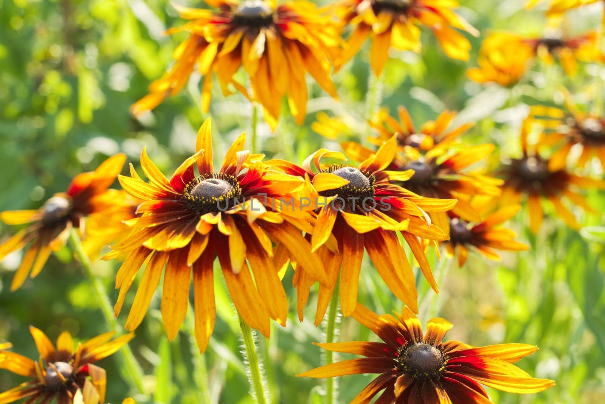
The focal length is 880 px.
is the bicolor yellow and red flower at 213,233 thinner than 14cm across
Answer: Yes
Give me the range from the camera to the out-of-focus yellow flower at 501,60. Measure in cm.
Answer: 63.1cm
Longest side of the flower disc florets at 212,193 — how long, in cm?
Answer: 2.2cm
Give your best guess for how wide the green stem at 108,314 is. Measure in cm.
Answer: 0.5cm
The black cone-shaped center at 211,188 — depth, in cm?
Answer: 34.3cm
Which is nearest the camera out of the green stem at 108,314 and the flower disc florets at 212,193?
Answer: The flower disc florets
